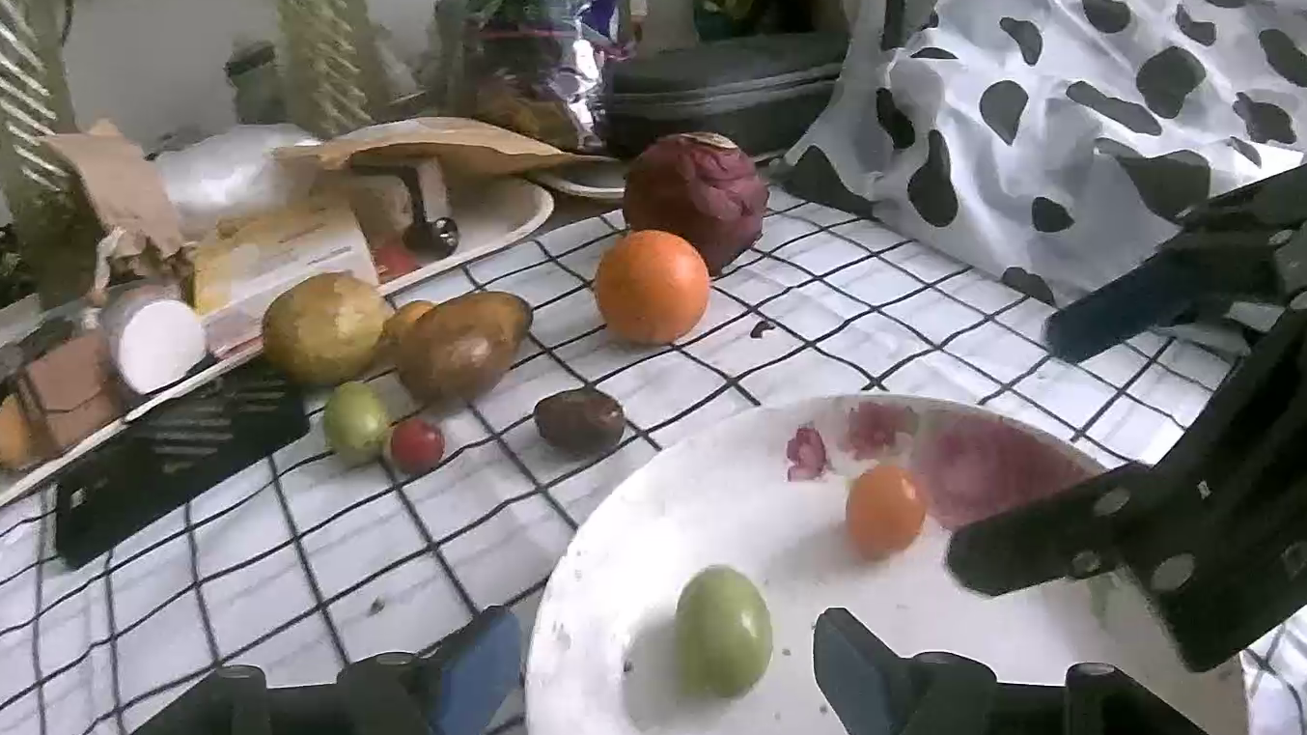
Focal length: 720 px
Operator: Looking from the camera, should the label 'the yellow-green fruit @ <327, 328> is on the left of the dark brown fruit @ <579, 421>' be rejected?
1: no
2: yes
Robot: 1
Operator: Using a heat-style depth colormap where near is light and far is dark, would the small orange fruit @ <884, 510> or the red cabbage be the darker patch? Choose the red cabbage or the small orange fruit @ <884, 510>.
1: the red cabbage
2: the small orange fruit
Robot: 1
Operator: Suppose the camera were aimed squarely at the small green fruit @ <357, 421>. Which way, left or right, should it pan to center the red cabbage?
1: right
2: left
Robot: 1
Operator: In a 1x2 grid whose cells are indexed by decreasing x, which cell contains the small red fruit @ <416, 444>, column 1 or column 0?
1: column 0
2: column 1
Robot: 2
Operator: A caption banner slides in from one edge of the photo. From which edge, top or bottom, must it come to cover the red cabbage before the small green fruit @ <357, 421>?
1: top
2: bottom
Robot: 1
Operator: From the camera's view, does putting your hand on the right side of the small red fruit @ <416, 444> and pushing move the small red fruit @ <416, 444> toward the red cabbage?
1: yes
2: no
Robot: 2
